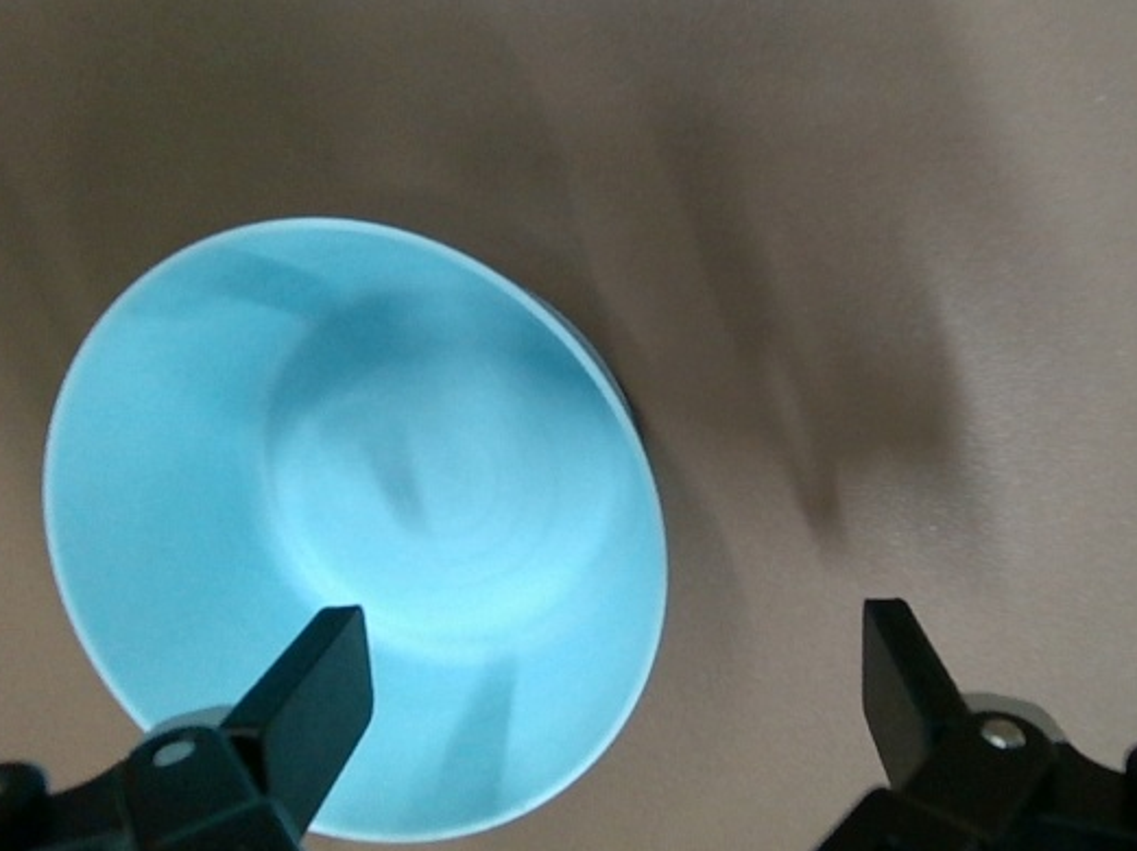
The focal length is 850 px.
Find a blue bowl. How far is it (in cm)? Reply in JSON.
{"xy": [358, 529], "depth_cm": 19.2}
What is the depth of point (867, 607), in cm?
15.6
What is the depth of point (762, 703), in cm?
18.8
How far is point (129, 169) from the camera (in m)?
0.190
